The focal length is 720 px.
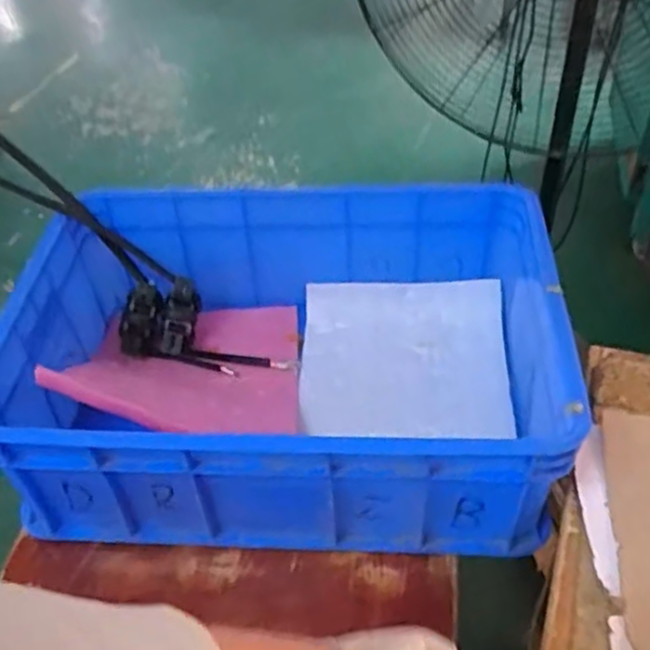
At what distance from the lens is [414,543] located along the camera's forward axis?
783 mm

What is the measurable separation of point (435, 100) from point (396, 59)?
0.107 m

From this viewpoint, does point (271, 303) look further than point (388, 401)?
Yes

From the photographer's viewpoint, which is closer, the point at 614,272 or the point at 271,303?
the point at 271,303

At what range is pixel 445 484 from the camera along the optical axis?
2.263 ft

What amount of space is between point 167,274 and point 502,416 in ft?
1.613

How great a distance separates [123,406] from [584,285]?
1957mm

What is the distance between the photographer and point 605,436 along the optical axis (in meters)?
0.769

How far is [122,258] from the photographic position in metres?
0.996

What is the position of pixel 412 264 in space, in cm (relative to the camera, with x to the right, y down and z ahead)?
(12.2, -8.3, 102.0)

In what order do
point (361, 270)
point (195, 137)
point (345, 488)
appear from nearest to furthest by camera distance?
point (345, 488) < point (361, 270) < point (195, 137)

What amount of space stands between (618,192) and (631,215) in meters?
0.084

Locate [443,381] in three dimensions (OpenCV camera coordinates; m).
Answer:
(0.154, 0.075, 0.939)

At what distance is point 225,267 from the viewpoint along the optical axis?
103.7 cm

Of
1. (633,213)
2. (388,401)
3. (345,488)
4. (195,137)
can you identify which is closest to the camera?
(345,488)

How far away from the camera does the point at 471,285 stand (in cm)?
102.3

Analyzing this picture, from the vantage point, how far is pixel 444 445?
65.2cm

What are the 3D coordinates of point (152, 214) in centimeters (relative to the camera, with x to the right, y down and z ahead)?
(-23.0, -14.6, 96.9)

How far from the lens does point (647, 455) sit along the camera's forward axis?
75.2cm

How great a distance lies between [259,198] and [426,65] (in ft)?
1.886

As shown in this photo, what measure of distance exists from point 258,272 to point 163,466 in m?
0.412

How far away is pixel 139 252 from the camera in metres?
0.997

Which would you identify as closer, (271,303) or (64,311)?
(64,311)
